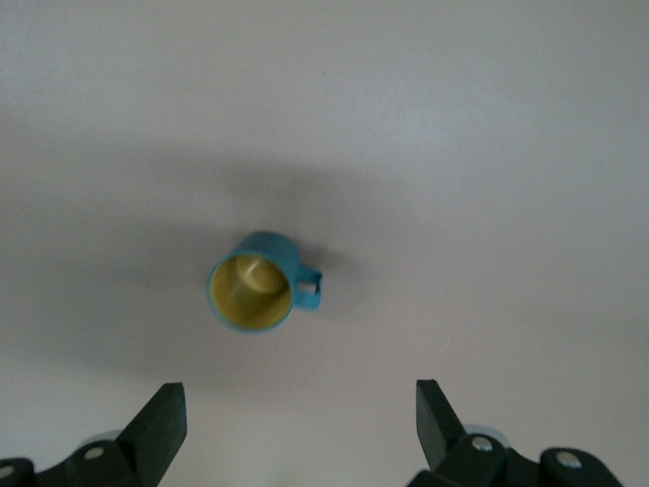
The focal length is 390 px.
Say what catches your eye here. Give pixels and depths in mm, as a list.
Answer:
- cup (251,294): 447 mm

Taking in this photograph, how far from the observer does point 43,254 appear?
1.525 feet

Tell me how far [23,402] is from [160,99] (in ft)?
1.454

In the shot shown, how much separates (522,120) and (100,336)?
1.806 feet

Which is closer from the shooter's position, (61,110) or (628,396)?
(61,110)

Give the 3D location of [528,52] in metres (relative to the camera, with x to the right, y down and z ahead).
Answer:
(0.200, -0.191, 0.385)

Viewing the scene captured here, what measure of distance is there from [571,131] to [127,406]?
623 mm

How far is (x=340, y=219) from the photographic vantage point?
1.434ft

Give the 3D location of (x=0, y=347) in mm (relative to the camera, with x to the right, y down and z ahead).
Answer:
(-420, 132, 500)

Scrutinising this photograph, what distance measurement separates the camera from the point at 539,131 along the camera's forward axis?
403 millimetres

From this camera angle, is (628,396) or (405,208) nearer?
(405,208)

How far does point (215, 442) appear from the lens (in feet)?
1.712

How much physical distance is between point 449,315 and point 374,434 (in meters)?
0.189

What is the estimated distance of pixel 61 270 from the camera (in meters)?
0.469

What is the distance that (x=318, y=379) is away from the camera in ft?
1.607

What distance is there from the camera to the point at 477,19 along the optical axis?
0.380 m

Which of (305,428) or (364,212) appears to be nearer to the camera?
(364,212)

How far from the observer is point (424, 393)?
13.7 cm
